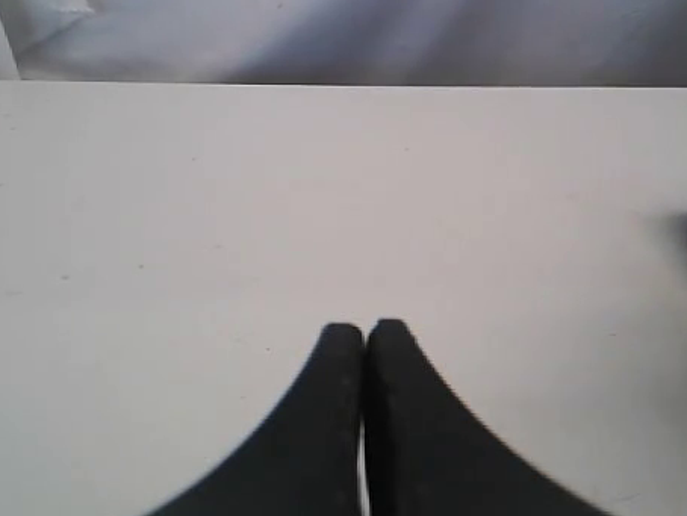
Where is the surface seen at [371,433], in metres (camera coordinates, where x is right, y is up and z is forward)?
(0.004, -0.024, 0.103)

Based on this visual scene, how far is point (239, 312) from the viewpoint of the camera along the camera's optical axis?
0.419m

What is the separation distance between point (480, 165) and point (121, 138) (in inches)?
11.14

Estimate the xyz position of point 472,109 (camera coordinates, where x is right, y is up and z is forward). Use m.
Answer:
(0.114, 0.130, 0.644)

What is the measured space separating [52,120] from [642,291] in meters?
0.473

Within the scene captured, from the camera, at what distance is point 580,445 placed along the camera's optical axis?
345 millimetres

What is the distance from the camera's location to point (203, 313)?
0.417 m

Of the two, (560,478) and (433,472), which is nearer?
(433,472)

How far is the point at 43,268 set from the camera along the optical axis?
45.2 cm

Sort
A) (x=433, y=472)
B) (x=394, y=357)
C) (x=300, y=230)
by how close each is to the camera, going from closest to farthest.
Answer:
1. (x=433, y=472)
2. (x=394, y=357)
3. (x=300, y=230)

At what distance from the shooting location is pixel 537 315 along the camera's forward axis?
418mm

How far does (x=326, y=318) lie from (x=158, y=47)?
20.70 inches

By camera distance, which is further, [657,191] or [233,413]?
[657,191]

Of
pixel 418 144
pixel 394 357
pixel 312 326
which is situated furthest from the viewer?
pixel 418 144

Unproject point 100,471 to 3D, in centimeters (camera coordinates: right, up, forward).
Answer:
(-10.5, -9.2, 33.4)

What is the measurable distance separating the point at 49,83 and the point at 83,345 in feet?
1.230

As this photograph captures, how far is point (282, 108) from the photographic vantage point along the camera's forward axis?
2.111 ft

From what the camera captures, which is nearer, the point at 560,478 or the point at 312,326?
the point at 560,478

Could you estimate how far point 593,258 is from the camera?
1.518ft

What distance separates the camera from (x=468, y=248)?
0.469 m

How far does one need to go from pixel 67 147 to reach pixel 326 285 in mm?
267

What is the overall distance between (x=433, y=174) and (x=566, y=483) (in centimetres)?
27.1

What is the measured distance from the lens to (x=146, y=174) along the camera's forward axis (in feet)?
1.785
